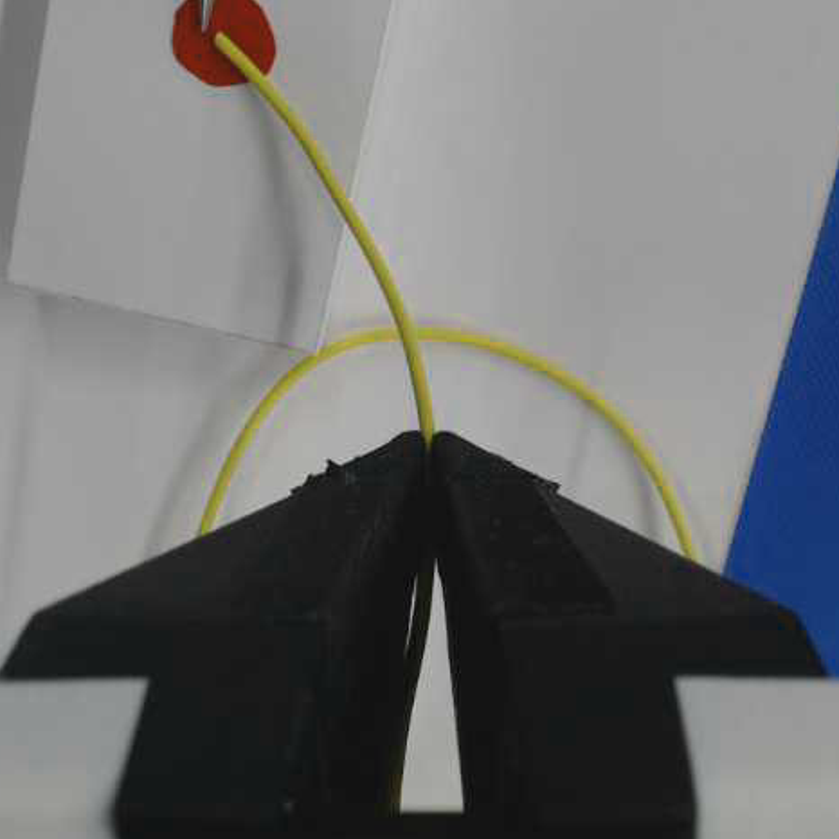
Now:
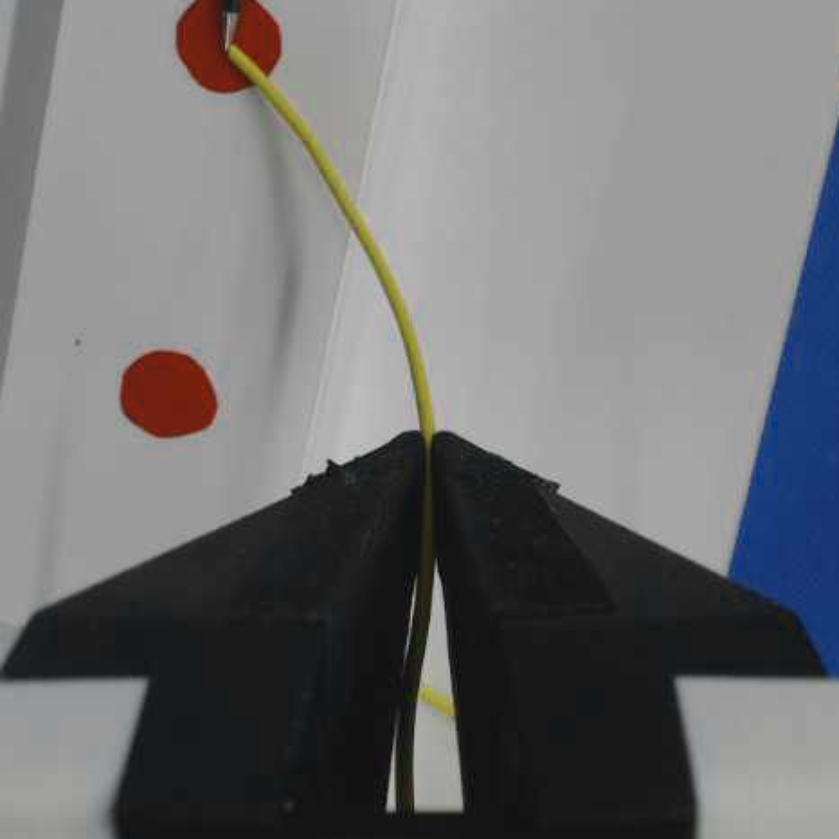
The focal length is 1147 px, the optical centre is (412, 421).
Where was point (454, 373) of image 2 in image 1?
[523, 50]
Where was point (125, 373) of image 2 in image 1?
[178, 11]
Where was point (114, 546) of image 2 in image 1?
[164, 205]
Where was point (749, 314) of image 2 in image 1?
out of view
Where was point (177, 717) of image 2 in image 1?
on the gripper
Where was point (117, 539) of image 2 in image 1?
[168, 197]
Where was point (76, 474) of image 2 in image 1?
[125, 124]
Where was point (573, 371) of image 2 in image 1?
[650, 52]
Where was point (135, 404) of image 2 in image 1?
[189, 46]
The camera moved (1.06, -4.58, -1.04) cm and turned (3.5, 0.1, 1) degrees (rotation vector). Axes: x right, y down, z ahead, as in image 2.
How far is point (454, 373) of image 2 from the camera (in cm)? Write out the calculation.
Match in image 1: (523, 50)
Lens distortion: small
Without the rotation = (523, 50) rotated by (-3.5, -0.1, -1) degrees = (513, 124)
Parallax in y = 124 - 373 = -249 px
Pixels from centre = 124 - 421 = -297 px
Depth = (focal length × move down - pixels from centre × move ahead) / parallax = (1147 × (-4.58) - (-297) × (-1.04)) / (-249) = (-5253.26 - 308.88) / (-249) = -5562.14 / (-249) = 22.3 cm
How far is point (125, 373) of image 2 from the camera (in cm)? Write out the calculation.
Match in image 1: (178, 11)
Lens distortion: small
Without the rotation = (178, 11) rotated by (-3.5, -0.1, -1) degrees = (174, 92)
Parallax in y = 92 - 373 = -281 px
Pixels from centre = 92 - 421 = -329 px
Depth = (focal length × move down - pixels from centre × move ahead) / parallax = (1147 × (-4.58) - (-329) × (-1.04)) / (-281) = (-5253.26 - 342.16) / (-281) = -5595.42 / (-281) = 19.9 cm
